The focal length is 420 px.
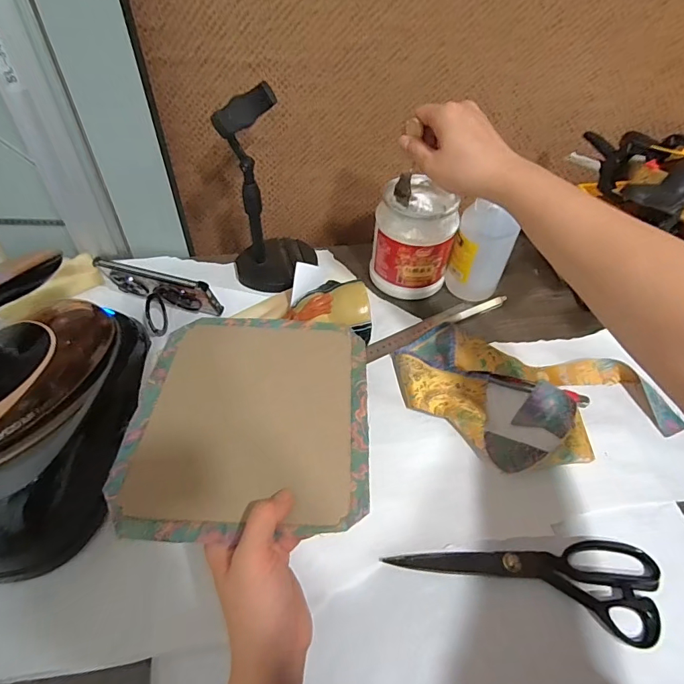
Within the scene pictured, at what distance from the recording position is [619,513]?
427mm

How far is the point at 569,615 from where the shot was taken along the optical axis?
365 mm

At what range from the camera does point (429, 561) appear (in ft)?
1.29

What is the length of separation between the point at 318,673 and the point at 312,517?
14.0cm

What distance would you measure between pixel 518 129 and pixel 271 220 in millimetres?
396

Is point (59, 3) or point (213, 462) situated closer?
point (213, 462)

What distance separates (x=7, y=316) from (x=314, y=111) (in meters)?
0.47

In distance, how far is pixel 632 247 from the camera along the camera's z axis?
0.964 feet

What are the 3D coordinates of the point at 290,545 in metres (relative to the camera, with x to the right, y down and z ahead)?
(-0.041, 0.162, 0.335)

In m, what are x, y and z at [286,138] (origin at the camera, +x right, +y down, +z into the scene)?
(-0.080, -0.294, 0.608)

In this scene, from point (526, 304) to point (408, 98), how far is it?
330 millimetres

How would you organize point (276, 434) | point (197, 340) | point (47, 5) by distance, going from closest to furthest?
point (276, 434), point (197, 340), point (47, 5)

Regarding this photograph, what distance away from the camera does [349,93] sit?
0.57m

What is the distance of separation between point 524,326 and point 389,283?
0.653ft

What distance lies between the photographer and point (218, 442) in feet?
1.11

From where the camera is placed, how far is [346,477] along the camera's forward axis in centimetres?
32.9

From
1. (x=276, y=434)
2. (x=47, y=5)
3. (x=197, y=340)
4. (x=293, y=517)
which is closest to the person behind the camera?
(x=293, y=517)

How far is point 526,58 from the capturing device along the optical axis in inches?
21.75

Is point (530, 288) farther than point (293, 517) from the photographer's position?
Yes

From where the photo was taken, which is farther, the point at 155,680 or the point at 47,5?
the point at 47,5

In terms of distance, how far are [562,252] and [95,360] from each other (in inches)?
17.89

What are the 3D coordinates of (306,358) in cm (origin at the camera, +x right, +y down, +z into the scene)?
(-3.4, 1.6, 41.1)

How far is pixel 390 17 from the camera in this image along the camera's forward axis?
0.52m
